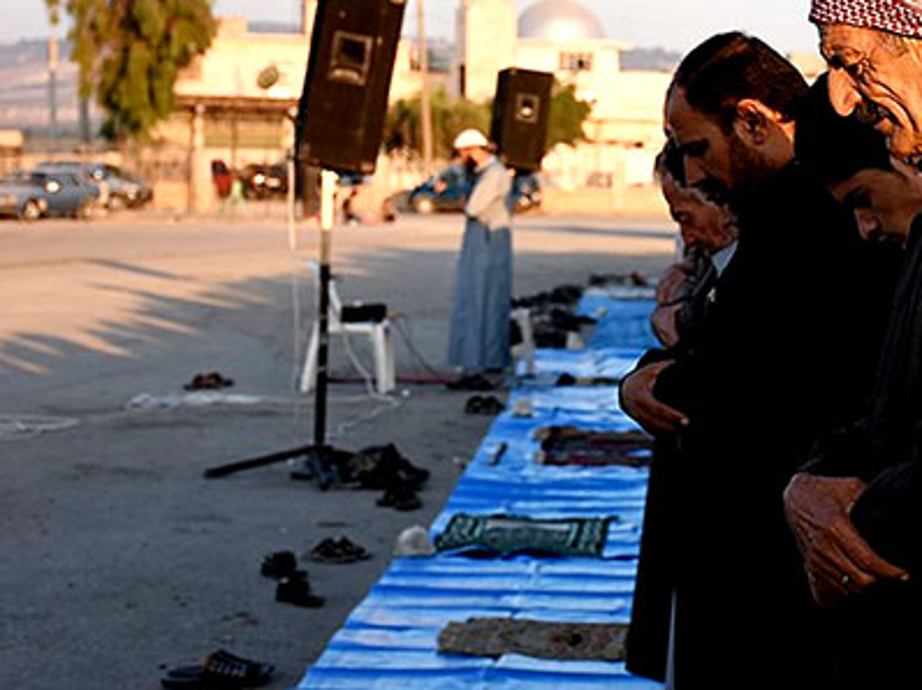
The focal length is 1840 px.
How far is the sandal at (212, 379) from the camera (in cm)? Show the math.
Edges: (182, 385), (235, 383)
Actual size ≈ 35.3 cm
Size in the image = √((235 - 182)² + (385 - 383)²) = 53 px
Distance = focal length × actual size / size in the image = 1840 × 35.3 / 53 = 1225.5 cm
